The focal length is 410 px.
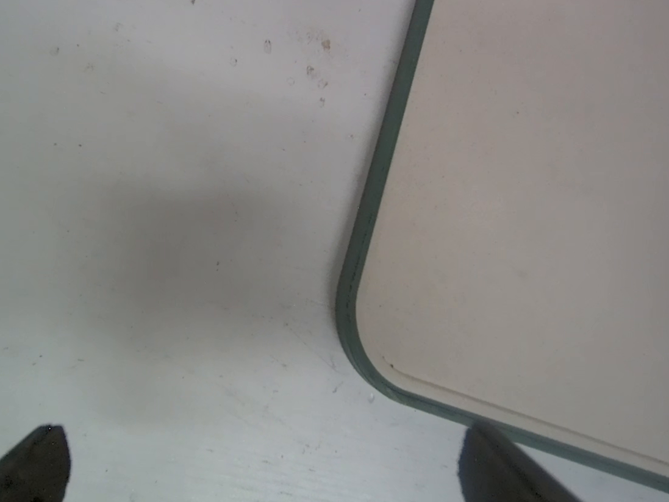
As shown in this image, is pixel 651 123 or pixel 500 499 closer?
pixel 500 499

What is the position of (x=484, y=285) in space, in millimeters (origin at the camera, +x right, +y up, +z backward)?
(64, -13, -199)

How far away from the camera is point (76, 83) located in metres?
0.146

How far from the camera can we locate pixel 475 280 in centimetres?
19.7

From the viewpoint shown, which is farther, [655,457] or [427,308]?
[655,457]

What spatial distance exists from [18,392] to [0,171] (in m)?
0.079

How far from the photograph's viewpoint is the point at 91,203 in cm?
14.8

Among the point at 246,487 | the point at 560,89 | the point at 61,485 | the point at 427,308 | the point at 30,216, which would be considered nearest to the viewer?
the point at 61,485

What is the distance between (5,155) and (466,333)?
203 mm

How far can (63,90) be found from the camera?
145mm

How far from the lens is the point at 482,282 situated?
198mm

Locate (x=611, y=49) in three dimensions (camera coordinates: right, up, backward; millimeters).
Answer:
(138, 98, -226)

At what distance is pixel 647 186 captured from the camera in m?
0.229

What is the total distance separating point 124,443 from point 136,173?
9.8 centimetres

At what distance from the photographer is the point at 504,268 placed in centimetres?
20.2

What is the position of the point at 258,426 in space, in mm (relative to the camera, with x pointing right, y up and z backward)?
(-32, -65, -169)

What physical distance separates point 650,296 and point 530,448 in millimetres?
92

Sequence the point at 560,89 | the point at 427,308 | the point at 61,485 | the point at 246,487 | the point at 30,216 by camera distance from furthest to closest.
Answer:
the point at 560,89 → the point at 427,308 → the point at 246,487 → the point at 30,216 → the point at 61,485

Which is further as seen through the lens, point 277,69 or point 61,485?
point 277,69

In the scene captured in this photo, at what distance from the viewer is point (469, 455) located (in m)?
0.104

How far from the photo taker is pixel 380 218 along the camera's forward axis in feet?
0.601

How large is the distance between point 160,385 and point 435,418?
118 millimetres

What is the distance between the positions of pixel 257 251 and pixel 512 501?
11.4 cm
